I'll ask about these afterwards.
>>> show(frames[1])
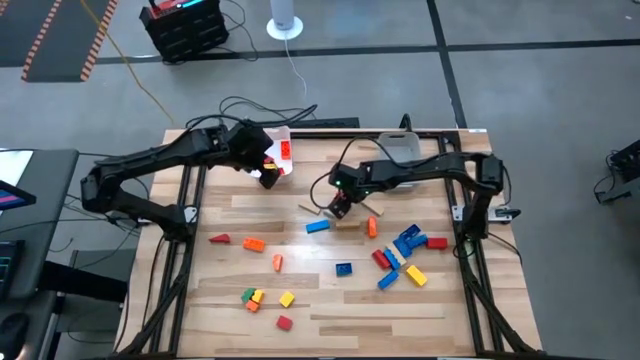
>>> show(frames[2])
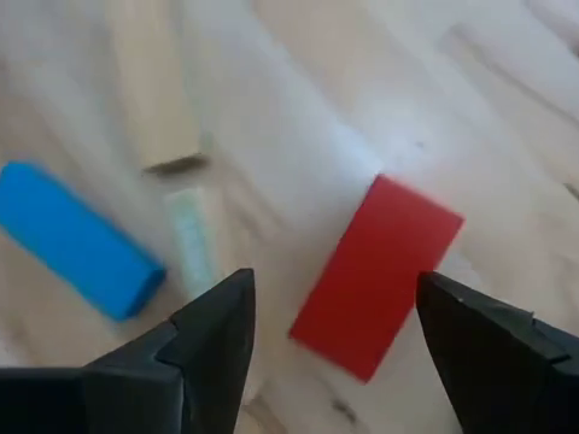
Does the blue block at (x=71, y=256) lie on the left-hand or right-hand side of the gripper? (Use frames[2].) Left.
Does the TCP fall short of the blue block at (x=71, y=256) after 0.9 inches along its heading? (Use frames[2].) Yes.
